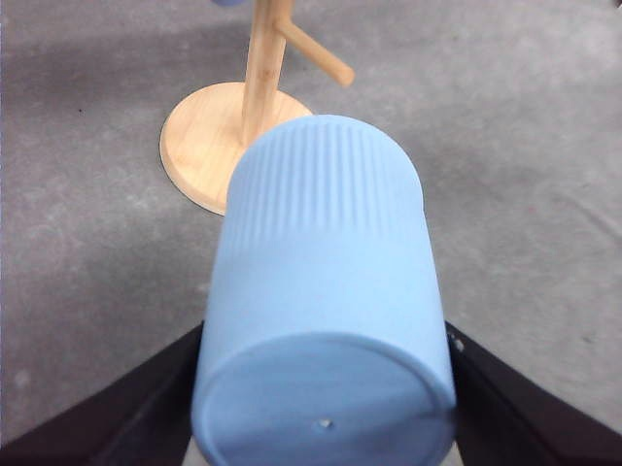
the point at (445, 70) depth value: 53.6 centimetres.
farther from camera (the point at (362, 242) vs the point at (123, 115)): The point at (123, 115).
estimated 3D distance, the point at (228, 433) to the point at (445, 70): 53.2 centimetres.
